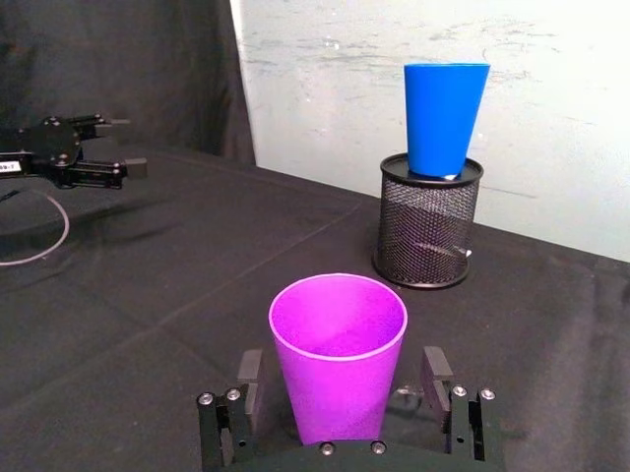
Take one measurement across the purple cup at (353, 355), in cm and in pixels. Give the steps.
Real span ≈ 5.0 cm
Edges: (281, 362), (398, 352)
Span in the image = sqrt((398 - 281)^2 + (362 - 352)^2) = 117 px
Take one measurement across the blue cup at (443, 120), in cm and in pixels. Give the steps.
Real span ≈ 5.0 cm
Edges: (407, 120), (474, 120)
Span in the image = 474 - 407 = 67 px
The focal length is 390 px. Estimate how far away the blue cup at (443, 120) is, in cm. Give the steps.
Depth = focal length * real span / span in the image = 390 * 5.0 / 67 = 29.1 cm
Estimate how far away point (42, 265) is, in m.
0.385
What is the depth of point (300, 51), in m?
0.871
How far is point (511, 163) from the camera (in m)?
0.655
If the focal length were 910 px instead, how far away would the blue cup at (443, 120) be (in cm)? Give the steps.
Depth = focal length * real span / span in the image = 910 * 5.0 / 67 = 67.9 cm
